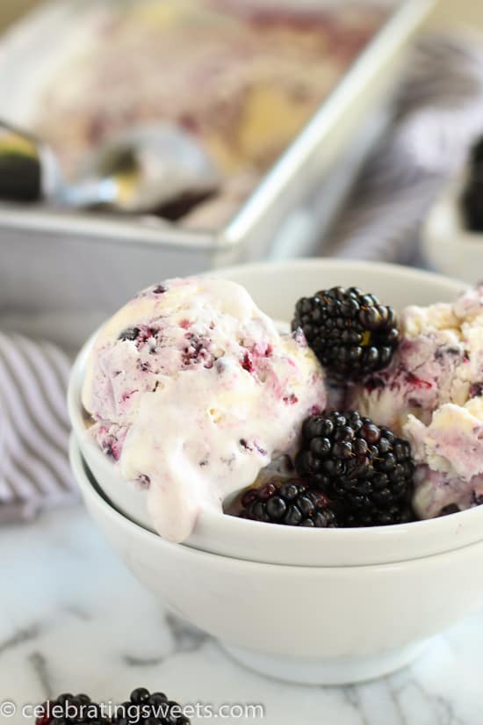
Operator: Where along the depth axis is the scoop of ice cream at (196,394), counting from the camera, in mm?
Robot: 356
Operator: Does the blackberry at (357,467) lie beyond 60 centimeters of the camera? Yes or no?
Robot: No
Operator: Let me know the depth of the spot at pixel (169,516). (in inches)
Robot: 13.4
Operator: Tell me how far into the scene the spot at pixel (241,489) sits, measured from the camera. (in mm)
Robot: 359
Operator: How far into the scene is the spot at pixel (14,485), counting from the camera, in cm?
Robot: 45.6
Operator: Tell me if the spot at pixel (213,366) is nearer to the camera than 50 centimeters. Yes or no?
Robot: Yes
